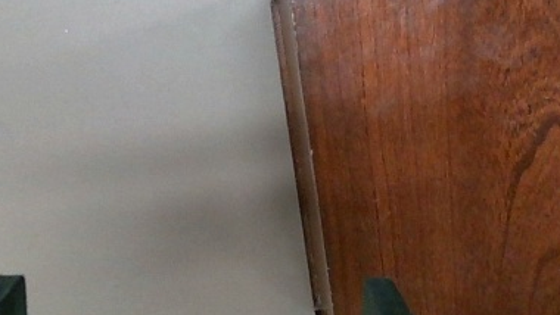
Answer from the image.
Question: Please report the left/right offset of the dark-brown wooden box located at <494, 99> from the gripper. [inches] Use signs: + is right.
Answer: +6.9

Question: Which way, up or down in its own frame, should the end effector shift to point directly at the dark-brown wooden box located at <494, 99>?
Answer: up

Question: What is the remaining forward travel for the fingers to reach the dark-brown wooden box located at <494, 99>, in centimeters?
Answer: 19.9

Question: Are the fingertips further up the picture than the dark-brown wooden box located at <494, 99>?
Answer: no

